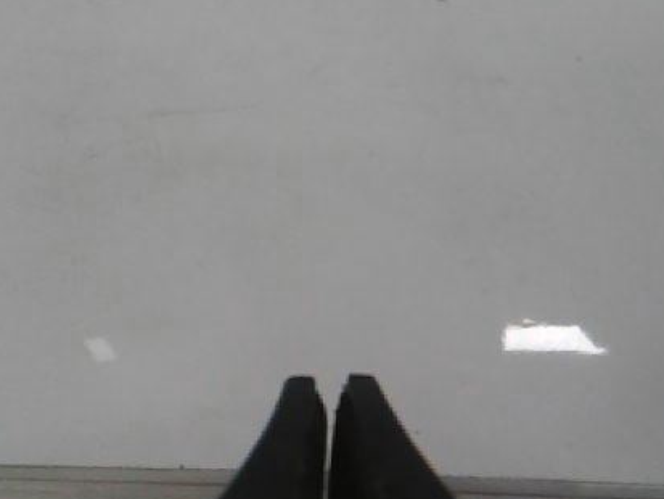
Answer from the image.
- Find the depth of the surface at (x=634, y=187). Use cm. Just the number.
= 15.7
- What is the depth value of the surface at (x=82, y=462), in cm? Just the number.
= 17.1
- For this image, determine the depth of the surface at (x=626, y=478). Use cm. Just the number.
= 15.6
- What's the depth to the surface at (x=122, y=169), in cm? Just the number.
= 17.3
- Compute the norm of the vector from the surface at (x=122, y=169) to the surface at (x=82, y=462). Use cm. Just the number.
= 6.3
- the camera and the surface at (x=479, y=467) less than 20 centimeters apart?
= Yes.
- Give me the depth of the surface at (x=413, y=61). Use cm. Just the number.
= 16.4
